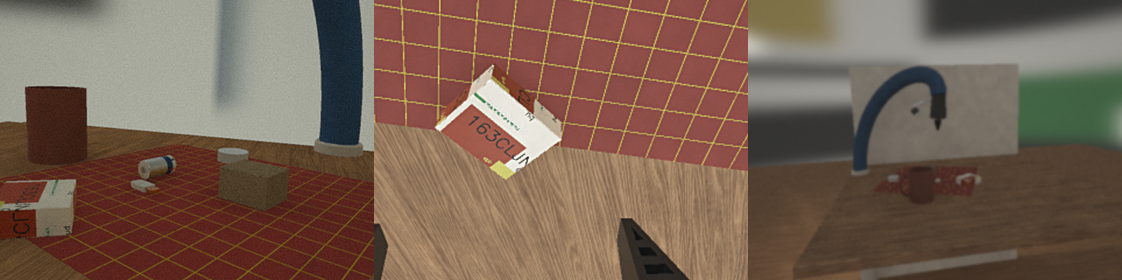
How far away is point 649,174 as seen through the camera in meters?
0.421

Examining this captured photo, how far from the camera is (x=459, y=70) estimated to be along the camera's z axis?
1.121ft

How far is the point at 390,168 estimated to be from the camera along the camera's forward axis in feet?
1.343

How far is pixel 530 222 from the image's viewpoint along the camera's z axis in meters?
0.462

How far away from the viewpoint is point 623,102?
0.365 m

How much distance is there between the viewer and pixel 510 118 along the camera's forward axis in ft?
1.117

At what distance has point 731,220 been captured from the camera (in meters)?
0.467

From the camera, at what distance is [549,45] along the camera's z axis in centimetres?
33.0

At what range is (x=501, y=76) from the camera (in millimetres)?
334
